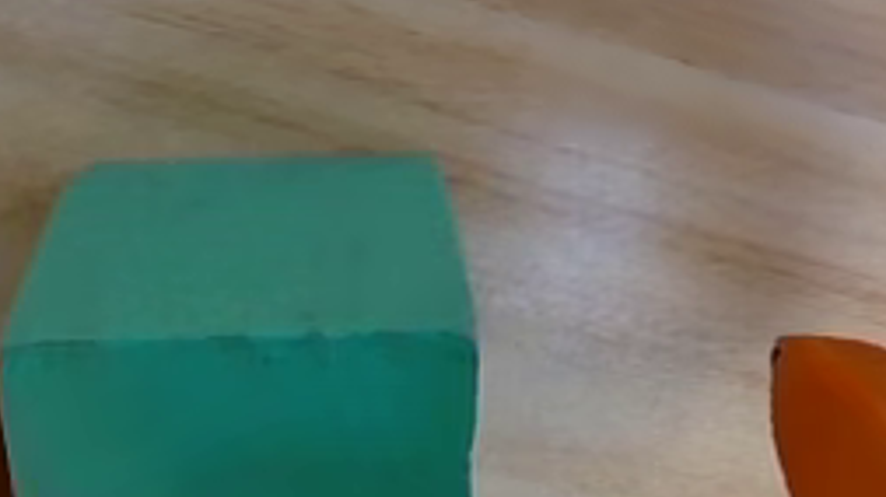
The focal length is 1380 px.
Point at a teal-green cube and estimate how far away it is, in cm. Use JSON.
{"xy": [243, 421], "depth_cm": 11.7}
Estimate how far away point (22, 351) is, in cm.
11.2
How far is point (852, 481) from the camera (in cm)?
12.3
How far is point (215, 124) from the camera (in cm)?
14.7
